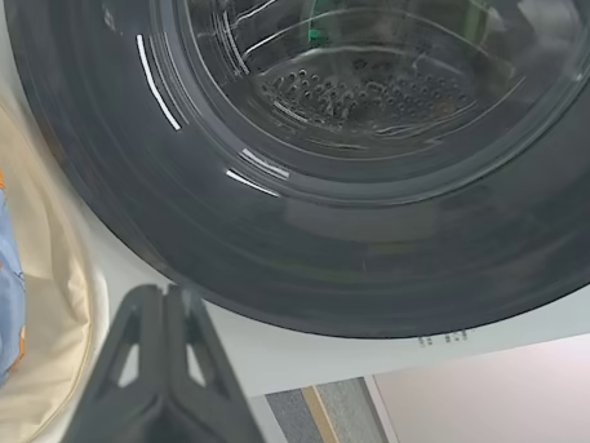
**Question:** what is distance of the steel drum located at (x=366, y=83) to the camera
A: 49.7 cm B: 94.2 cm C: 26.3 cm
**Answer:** A: 49.7 cm

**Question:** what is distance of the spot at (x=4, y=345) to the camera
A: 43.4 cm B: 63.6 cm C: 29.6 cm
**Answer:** A: 43.4 cm

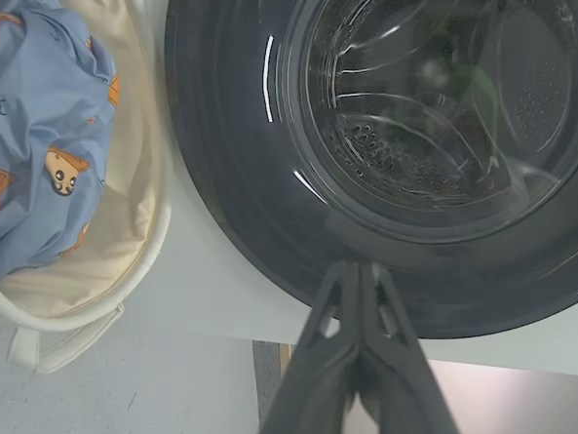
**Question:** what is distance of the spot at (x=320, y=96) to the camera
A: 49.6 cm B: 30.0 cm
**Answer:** A: 49.6 cm

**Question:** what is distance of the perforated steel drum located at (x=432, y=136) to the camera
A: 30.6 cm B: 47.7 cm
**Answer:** B: 47.7 cm

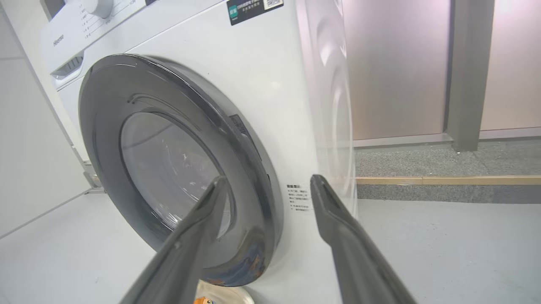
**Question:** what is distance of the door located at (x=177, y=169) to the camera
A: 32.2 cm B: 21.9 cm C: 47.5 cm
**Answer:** C: 47.5 cm

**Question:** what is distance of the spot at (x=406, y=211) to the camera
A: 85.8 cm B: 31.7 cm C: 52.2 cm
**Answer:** A: 85.8 cm

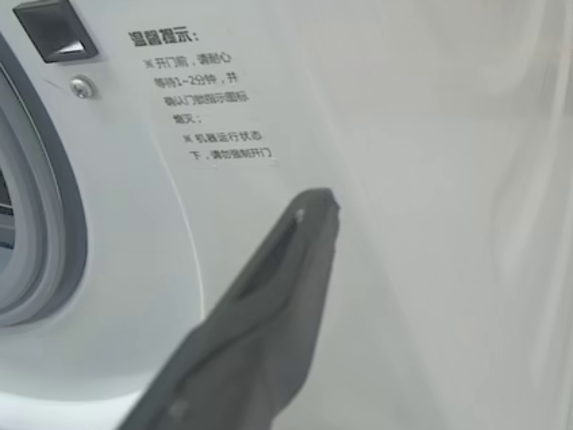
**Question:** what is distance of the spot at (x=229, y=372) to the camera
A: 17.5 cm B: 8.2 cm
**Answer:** B: 8.2 cm

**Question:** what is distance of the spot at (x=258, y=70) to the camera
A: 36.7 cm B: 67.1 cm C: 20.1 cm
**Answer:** C: 20.1 cm

